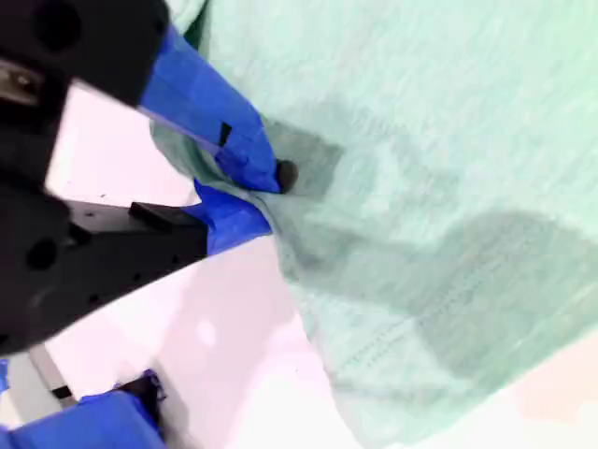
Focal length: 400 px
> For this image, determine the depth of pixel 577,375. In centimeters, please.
10.4
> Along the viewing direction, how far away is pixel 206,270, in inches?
7.1
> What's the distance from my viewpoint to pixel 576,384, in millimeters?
104
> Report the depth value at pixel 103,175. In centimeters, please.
22.2
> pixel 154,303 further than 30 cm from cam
nope
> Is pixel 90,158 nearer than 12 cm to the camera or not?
nope
